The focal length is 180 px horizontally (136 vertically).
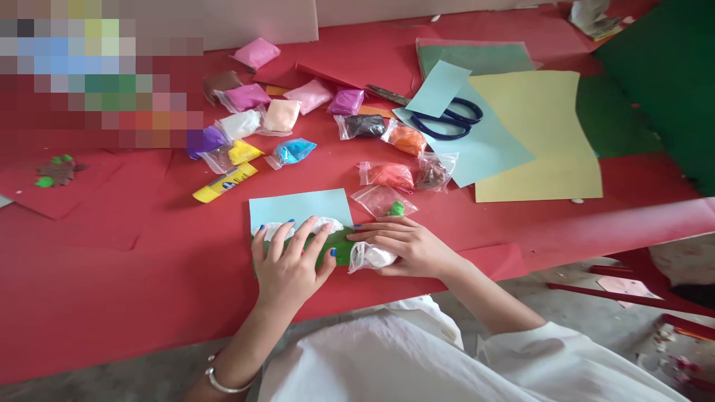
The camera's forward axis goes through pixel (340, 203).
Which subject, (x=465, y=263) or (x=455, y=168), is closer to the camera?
(x=465, y=263)

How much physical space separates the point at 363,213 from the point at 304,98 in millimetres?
261

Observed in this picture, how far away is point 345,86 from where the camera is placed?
11.39 inches

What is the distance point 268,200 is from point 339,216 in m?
0.114

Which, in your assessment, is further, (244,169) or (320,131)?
(320,131)

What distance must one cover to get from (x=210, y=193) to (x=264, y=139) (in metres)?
0.140

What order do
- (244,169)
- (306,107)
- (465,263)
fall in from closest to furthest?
(465,263) → (244,169) → (306,107)

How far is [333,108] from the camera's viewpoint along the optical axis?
0.285 meters

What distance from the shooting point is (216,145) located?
273 mm

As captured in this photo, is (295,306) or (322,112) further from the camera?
(322,112)

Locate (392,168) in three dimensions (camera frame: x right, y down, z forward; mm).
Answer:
(76, -68, 263)

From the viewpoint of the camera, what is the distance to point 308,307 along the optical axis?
0.247 metres

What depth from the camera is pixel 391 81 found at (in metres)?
0.317

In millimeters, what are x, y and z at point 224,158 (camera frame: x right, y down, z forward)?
(-175, -89, 272)

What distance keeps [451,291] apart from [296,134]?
1.242 feet

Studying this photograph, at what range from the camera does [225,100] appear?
0.928 ft

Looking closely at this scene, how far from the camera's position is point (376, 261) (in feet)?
0.689

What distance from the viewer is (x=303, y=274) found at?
20.6cm

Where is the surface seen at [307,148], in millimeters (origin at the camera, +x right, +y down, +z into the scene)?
(-49, -105, 262)

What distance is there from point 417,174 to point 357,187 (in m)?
0.100

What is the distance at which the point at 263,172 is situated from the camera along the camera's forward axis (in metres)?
0.285

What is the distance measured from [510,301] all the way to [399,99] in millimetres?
415

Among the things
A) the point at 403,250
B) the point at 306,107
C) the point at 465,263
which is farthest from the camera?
the point at 306,107
